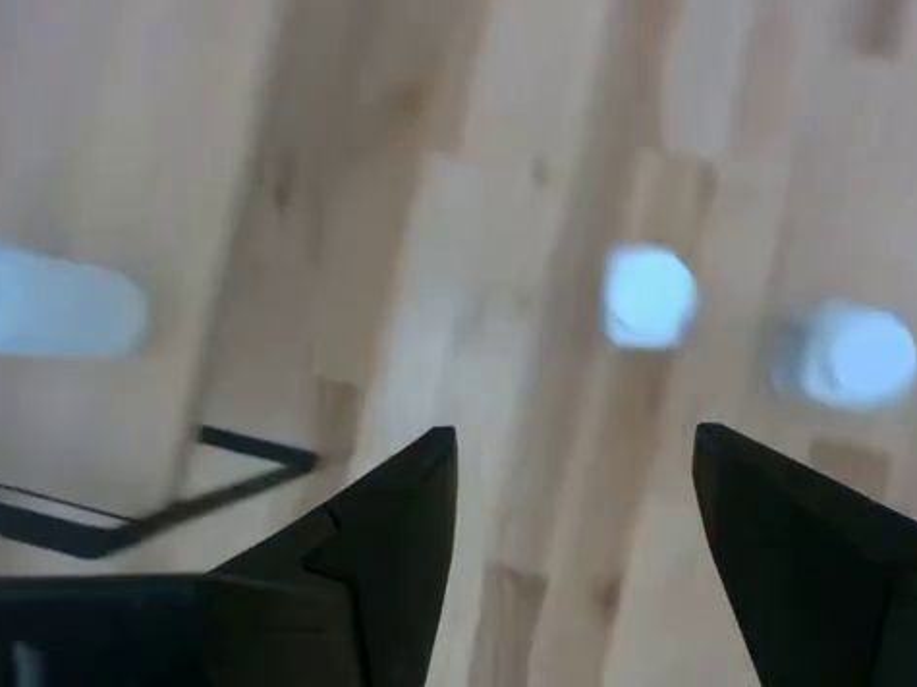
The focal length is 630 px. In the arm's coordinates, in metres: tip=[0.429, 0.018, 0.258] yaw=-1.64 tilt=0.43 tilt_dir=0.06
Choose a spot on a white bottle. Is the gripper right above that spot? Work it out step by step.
White bottle: pixel (848, 352)
Spot straight below the gripper: (562, 413)
Error right in the picture ~ 0.128 m
Error up in the picture ~ 0.030 m
Picture right, in the arm's axes = (cos(yaw), sin(yaw)) = (cos(-1.64), sin(-1.64)) = (-0.069, -0.998)
Picture up, in the arm's axes = (-sin(yaw), cos(yaw)) = (0.998, -0.069)
Move = error right * picture right + error up * picture up = 0.128 * (-0.069, -0.998) + 0.030 * (0.998, -0.069) = (0.021, -0.130) m
Target = tip + move = (0.429, 0.018) + (0.021, -0.130) = (0.450, -0.112) m
Distance to move = sqrt(0.021**2 + (-0.130)**2) = 0.132 m
Lined up (within 0.02 m)? 0.132 >= 0.02, so no
